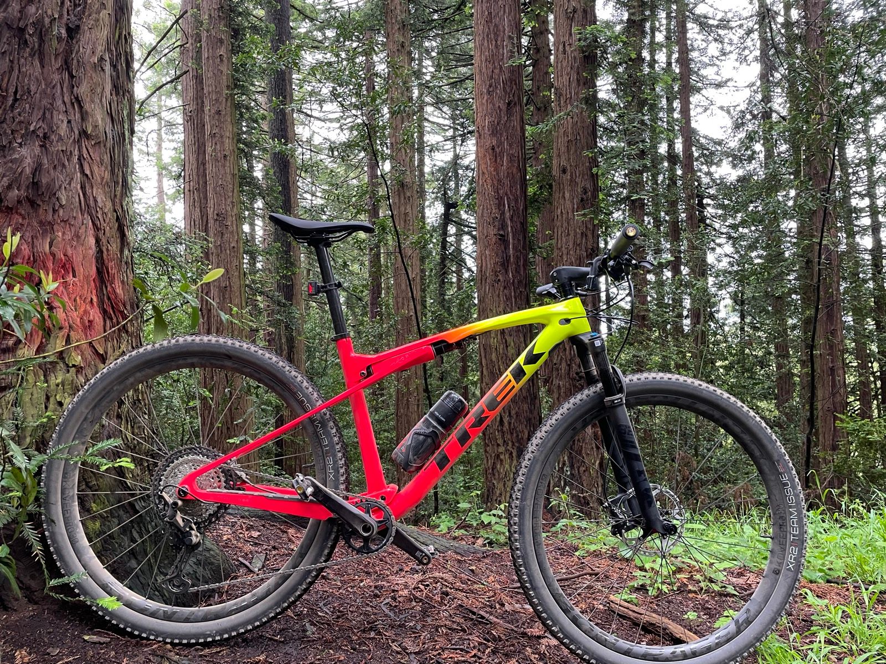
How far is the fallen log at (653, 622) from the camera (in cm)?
218.2
